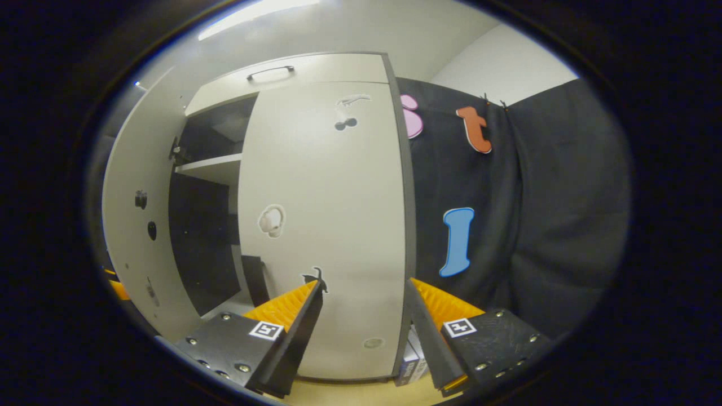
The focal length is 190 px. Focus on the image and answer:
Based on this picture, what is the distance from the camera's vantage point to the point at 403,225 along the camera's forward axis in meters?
0.253

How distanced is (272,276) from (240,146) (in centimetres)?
52.4

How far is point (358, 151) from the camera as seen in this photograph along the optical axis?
0.253m

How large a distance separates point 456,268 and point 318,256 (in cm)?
58.9

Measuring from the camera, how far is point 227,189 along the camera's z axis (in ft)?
1.584

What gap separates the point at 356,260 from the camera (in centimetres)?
24.5

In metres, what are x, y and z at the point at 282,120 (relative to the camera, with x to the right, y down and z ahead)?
(-0.128, -0.158, 0.243)

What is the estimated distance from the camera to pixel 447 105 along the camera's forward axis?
2.014 feet

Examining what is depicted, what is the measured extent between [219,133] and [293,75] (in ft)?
1.087

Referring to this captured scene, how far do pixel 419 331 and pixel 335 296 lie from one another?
0.182m

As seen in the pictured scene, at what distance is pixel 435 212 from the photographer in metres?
0.588

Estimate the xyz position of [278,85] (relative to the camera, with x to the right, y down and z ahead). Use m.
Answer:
(-0.168, -0.277, 0.257)

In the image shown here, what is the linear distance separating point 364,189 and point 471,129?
67.7 centimetres

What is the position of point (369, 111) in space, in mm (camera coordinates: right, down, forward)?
(12, -178, 260)

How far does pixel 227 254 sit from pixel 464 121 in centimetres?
107.6

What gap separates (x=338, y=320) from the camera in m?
0.239

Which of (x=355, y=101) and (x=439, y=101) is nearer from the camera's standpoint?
(x=355, y=101)

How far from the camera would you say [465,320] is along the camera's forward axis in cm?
6.6

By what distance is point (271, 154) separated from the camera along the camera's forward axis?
0.782ft

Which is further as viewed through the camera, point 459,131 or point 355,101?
point 459,131
